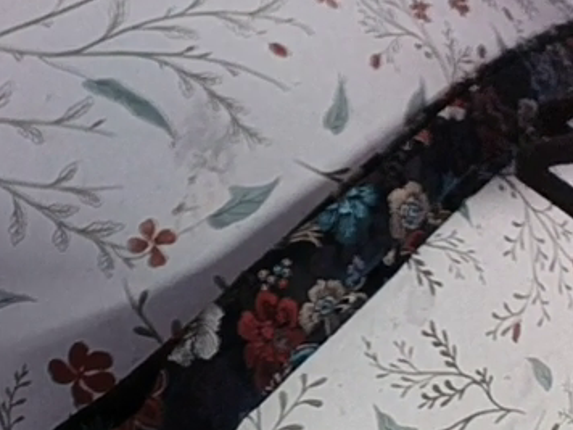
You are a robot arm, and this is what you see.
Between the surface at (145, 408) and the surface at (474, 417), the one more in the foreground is the surface at (145, 408).
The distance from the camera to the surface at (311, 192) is 204 mm.
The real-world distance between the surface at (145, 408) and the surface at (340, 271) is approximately 83 mm.
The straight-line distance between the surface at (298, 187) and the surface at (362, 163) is 34 mm.
